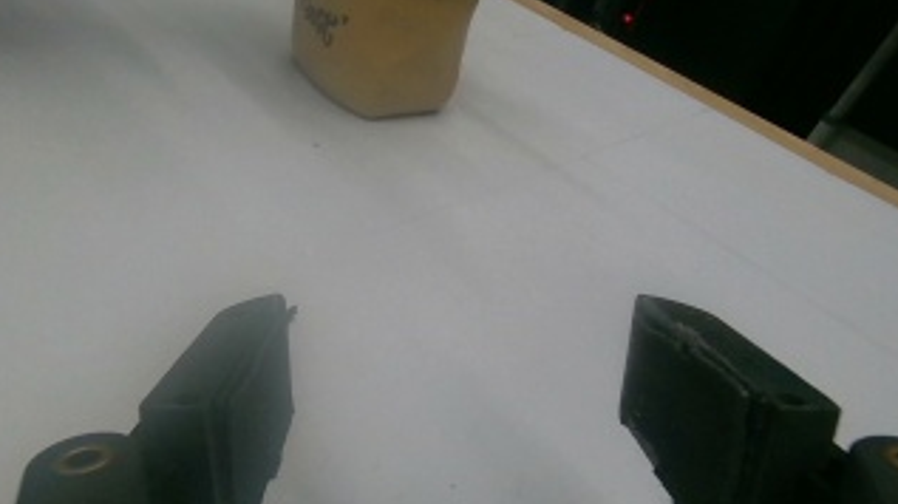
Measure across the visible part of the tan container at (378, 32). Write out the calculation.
Actual span ≈ 7.5 cm
Edge pixels: (296, 50), (460, 50)
Span in pixels = 460 - 296 = 164 px
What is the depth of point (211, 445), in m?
0.072
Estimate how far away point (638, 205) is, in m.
0.276
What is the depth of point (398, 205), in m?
0.234
